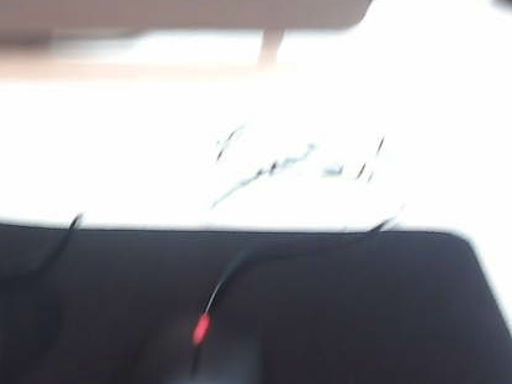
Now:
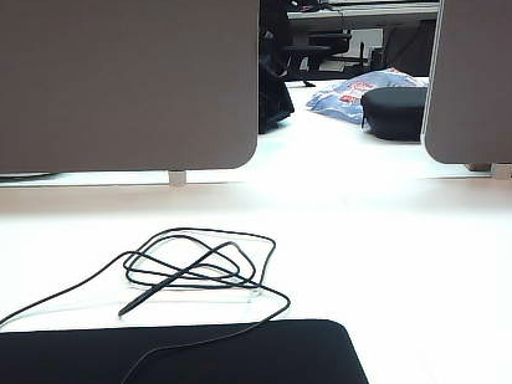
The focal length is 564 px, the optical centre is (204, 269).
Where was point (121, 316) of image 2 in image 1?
[211, 209]
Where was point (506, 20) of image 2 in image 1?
out of view
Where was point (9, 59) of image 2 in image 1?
out of view
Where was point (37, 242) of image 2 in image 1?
[116, 124]
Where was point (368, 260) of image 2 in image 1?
[497, 157]
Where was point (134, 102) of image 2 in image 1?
out of view
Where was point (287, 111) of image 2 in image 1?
out of view
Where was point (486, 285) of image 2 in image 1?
out of view
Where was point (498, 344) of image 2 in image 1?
out of view
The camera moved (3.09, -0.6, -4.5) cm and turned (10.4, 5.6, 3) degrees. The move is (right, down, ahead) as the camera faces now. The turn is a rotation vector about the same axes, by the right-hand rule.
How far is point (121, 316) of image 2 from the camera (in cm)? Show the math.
In image 1: (211, 209)
Lens distortion: small
Without the rotation = (211, 209) rotated by (-10.4, -5.6, -3) degrees = (155, 313)
Shift in x = 155 - 121 = 34 px
Pixels from centre = 155 - 204 = -49 px
Depth = (focal length * move right - pixels from centre * move ahead) / shift = (564 * 3.09 - (-49) * (-4.5)) / 34 = (1742.76 - 220.5) / 34 = 1522.26 / 34 = 44.8 cm
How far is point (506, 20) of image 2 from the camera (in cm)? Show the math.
In image 1: out of view, so can't triangulate
Depth by eye: about 60.5 cm
